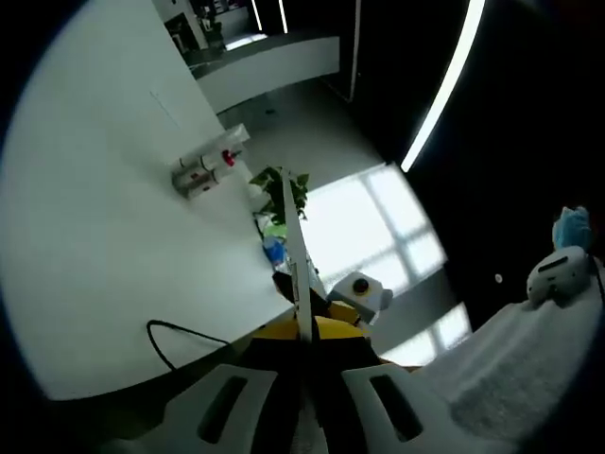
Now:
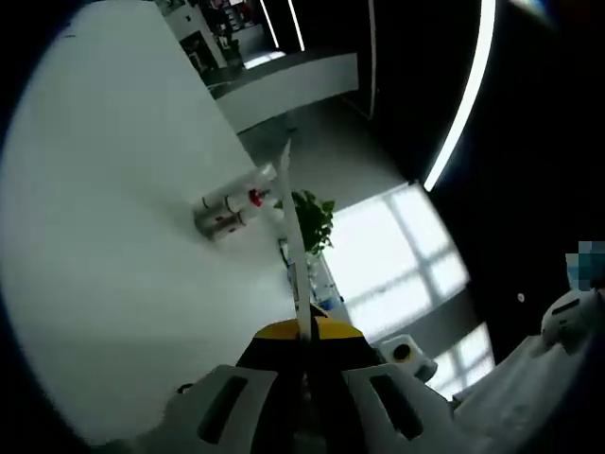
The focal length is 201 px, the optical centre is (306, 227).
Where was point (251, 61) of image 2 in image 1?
[233, 42]
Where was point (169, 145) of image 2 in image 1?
[152, 114]
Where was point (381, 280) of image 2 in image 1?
[357, 258]
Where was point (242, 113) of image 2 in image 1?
[221, 93]
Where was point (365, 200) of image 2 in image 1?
[341, 179]
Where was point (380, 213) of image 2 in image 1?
[356, 190]
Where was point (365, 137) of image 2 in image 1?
[343, 118]
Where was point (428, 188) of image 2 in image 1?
[405, 169]
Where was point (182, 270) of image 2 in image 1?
[159, 220]
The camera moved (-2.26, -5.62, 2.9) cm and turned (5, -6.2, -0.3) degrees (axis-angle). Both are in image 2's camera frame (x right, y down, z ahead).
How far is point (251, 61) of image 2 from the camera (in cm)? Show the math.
Same point in image 1: (233, 42)
Lens distortion: too large to triangulate
Depth ≈ 354.9 cm
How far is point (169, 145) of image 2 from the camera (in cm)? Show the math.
Same point in image 1: (152, 114)
Lens distortion: too large to triangulate
Depth ≈ 33.4 cm
